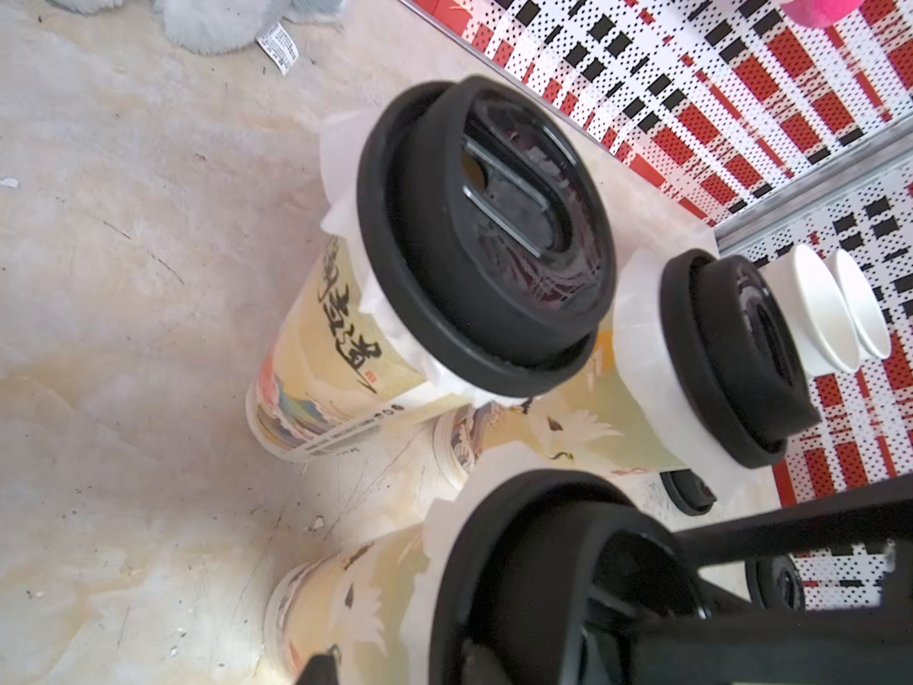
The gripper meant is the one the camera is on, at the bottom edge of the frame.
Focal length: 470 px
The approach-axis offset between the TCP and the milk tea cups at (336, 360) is 8 cm.
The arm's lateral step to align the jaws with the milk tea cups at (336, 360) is 2 cm to the left.
